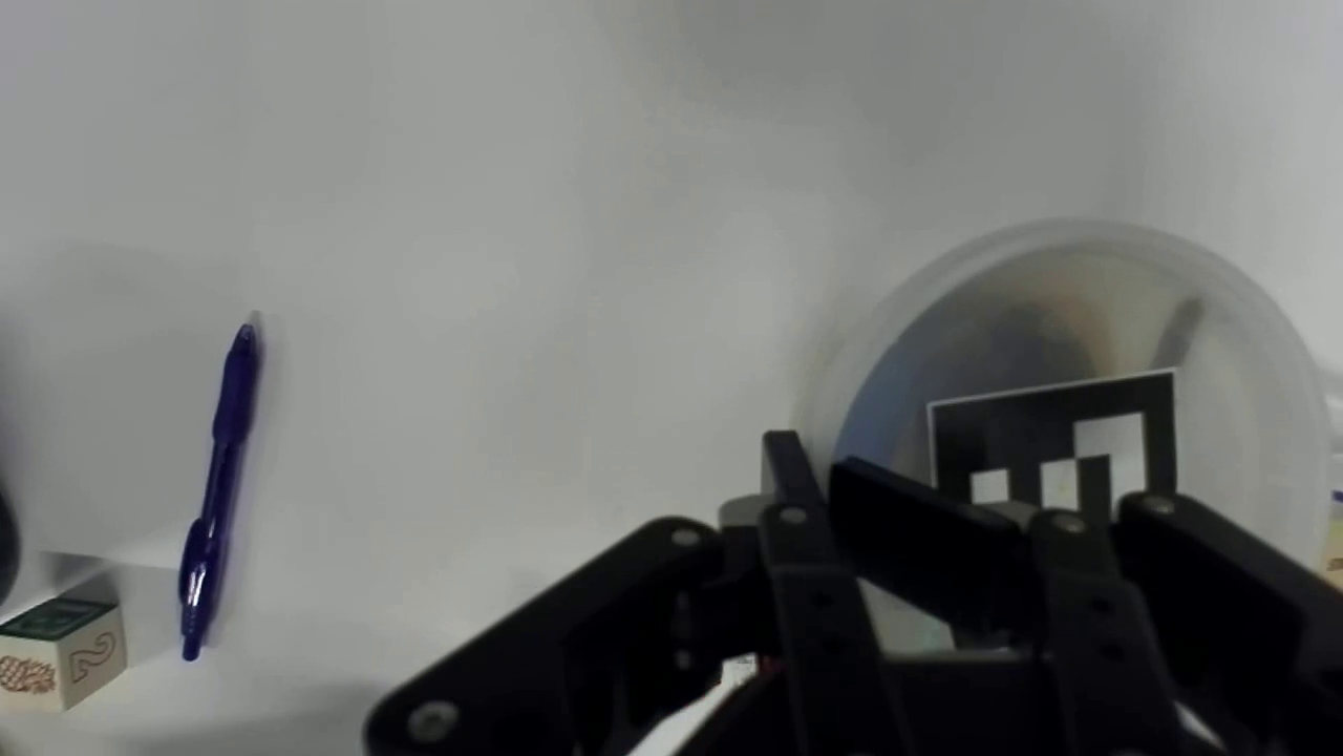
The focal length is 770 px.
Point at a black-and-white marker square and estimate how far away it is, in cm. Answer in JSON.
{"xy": [1065, 444], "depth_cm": 18.3}
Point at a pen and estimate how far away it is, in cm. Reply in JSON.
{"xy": [207, 537], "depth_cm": 30.6}
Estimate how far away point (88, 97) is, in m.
0.279
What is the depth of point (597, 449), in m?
0.286
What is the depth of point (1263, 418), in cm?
18.6
